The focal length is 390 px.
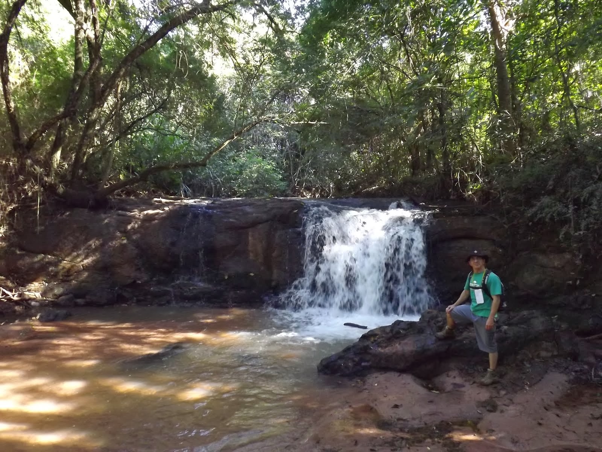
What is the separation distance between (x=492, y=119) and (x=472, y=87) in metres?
1.17

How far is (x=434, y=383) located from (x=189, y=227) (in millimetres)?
6943

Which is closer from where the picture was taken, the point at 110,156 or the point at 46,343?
the point at 46,343

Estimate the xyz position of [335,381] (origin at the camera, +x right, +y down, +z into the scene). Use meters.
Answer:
(0.42, 1.91, 4.80)

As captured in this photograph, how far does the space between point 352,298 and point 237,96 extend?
582 centimetres

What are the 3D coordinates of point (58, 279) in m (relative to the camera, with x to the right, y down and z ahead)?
(-5.48, 1.20, 8.83)

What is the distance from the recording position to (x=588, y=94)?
983 cm

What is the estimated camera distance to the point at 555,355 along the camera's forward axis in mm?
4801

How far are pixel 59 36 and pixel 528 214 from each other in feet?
39.9

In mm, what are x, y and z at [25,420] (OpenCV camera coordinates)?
(-2633, 1850, 3727)

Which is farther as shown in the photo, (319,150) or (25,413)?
(319,150)

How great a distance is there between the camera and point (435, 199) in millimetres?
10953

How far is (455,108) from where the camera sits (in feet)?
31.3

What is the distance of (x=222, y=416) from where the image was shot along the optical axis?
12.9 ft

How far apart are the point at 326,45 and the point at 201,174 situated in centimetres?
661

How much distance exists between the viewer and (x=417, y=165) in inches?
485

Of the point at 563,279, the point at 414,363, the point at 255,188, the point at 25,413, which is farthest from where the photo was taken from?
the point at 255,188

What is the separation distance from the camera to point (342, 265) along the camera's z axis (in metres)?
9.12

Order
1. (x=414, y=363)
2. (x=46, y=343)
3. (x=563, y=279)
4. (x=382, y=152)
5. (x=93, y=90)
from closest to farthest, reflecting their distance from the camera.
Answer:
(x=414, y=363), (x=46, y=343), (x=563, y=279), (x=93, y=90), (x=382, y=152)

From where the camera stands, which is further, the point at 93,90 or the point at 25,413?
the point at 93,90

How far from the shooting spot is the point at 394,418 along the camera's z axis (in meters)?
3.81

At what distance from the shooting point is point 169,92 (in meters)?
9.70

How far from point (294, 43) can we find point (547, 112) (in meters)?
5.87
